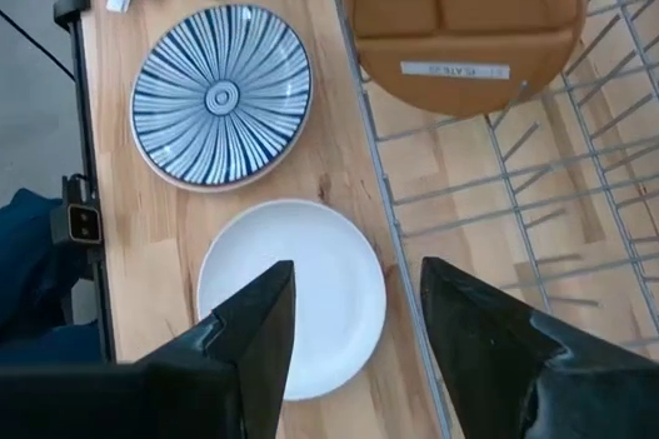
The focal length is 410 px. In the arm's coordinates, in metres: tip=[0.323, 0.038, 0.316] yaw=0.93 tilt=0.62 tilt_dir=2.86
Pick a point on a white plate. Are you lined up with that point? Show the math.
White plate: at (295, 230)
Going straight down, the gripper lands at: (406, 298)
Error right in the picture: about -0.113 m
Error up in the picture: about 0.072 m
Picture right, in the arm's axes = (cos(yaw), sin(yaw)) = (cos(0.93), sin(0.93)) = (0.598, 0.802)
Picture up, in the arm's axes = (-sin(yaw), cos(yaw)) = (-0.802, 0.598)
Move = error right * picture right + error up * picture up = -0.113 * (0.598, 0.802) + 0.072 * (-0.802, 0.598) = (-0.125, -0.048) m
New position = tip + move = (0.323, 0.038) + (-0.125, -0.048) = (0.198, -0.010) m
Length of the move = sqrt((-0.125)^2 + (-0.048)^2) = 0.134 m
Lined up (within 0.02 m)? 0.134 >= 0.02, so no
